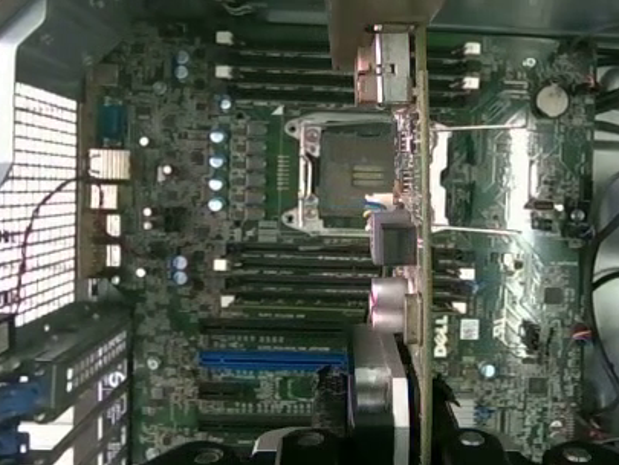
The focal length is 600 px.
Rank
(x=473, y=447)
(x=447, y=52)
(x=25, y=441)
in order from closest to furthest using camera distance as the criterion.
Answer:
(x=473, y=447), (x=25, y=441), (x=447, y=52)

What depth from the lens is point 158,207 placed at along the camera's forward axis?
37.7 cm

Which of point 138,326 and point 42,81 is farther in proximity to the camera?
point 138,326

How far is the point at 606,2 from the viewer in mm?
279

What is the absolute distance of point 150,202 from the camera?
37.7cm

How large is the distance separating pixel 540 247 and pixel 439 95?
0.114 meters

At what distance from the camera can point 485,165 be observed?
0.366m

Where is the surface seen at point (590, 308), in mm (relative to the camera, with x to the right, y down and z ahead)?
(176, 48, 366)

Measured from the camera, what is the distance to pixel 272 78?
366mm

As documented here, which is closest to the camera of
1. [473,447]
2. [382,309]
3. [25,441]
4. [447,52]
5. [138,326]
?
[473,447]

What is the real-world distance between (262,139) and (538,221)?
0.178 metres

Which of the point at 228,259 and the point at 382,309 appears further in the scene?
the point at 228,259

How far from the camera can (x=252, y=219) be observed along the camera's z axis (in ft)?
1.226

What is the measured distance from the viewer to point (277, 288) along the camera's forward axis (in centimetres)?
37.6

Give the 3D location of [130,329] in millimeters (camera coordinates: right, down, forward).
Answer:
(-109, 59, 380)

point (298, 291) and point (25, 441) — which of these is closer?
point (25, 441)

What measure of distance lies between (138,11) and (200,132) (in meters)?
0.077

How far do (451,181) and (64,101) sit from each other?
0.222 m

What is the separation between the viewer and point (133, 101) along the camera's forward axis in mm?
373

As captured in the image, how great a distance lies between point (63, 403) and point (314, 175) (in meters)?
0.182

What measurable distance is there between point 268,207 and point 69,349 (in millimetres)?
138

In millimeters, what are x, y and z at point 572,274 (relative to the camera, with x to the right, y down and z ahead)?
(167, 27, 371)

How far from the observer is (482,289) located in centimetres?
37.2
